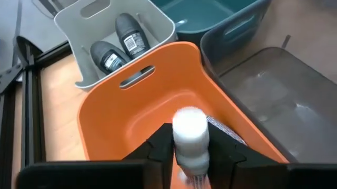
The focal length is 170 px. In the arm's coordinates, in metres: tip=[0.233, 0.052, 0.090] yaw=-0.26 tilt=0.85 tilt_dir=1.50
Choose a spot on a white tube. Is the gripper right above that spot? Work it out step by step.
White tube: pixel (190, 131)
Where the gripper would land: (185, 125)
Gap right in the picture: about 0.005 m
Gap up in the picture: about -0.012 m
Picture right, in the arm's axes = (cos(yaw), sin(yaw)) = (cos(-0.26), sin(-0.26)) = (0.966, -0.257)
Picture up, in the arm's axes = (-sin(yaw), cos(yaw)) = (0.257, 0.966)
Move = gap right * picture right + gap up * picture up = 0.005 * (0.966, -0.257) + (-0.012) * (0.257, 0.966) = (0.002, -0.013) m
Goal = tip + move = (0.233, 0.052) + (0.002, -0.013) = (0.235, 0.039) m
Distance to move = sqrt(0.002^2 + (-0.013)^2) = 0.013 m
Lined up (within 0.02 m)? 0.013 < 0.02, so yes
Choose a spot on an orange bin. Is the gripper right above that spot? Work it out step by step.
Orange bin: pixel (126, 120)
Where the gripper would land: (185, 125)
Gap right in the picture: about -0.089 m
Gap up in the picture: about 0.042 m
Picture right, in the arm's axes = (cos(yaw), sin(yaw)) = (cos(-0.26), sin(-0.26)) = (0.966, -0.257)
Picture up, in the arm's axes = (-sin(yaw), cos(yaw)) = (0.257, 0.966)
Move = gap right * picture right + gap up * picture up = -0.089 * (0.966, -0.257) + 0.042 * (0.257, 0.966) = (-0.075, 0.063) m
Goal = tip + move = (0.233, 0.052) + (-0.075, 0.063) = (0.158, 0.115) m
Distance to move = sqrt((-0.075)^2 + 0.063^2) = 0.098 m
Lined up (within 0.02 m)? 0.098 >= 0.02, so no
